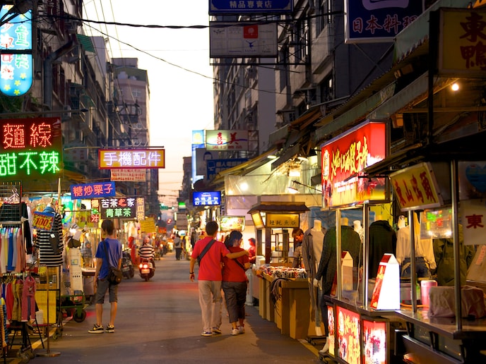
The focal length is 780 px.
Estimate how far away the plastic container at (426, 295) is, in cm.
843.8
